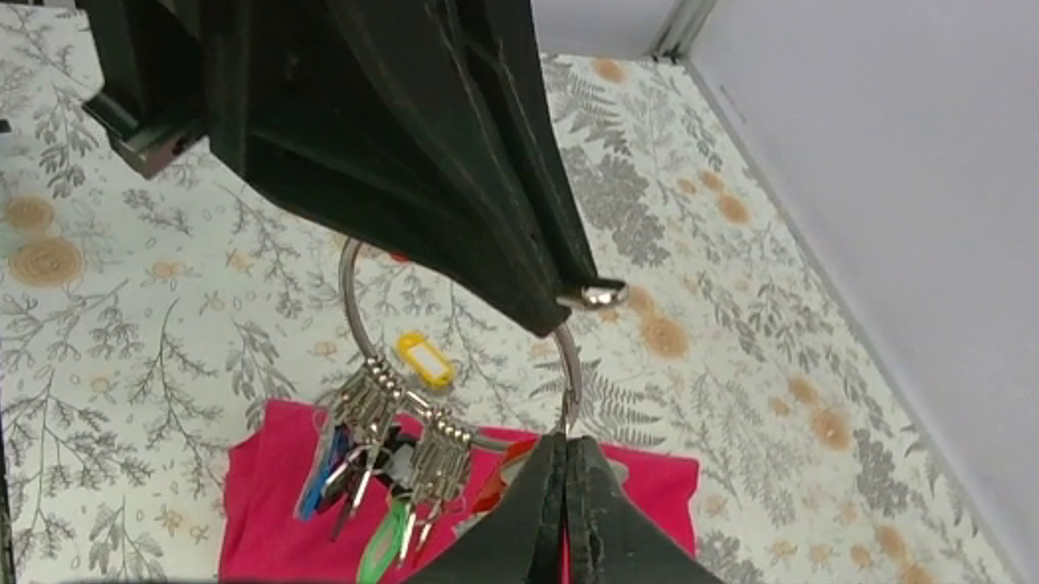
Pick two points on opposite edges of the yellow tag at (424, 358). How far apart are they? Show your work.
Real size ≈ 4.9 cm
Endpoints: (402, 336), (449, 383)
Apparent size = √((449 − 402)² + (383 − 336)²) = 66 px
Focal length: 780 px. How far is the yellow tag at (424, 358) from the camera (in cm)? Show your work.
Distance = focal length × real size / apparent size = 780 × 4.9 / 66 = 57.9 cm
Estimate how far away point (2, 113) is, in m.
0.526
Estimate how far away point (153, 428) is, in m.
0.452
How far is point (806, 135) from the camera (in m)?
0.841
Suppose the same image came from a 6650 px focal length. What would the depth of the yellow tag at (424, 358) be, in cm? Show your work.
Distance = focal length × real size / apparent size = 6650 × 4.9 / 66 = 493.7 cm
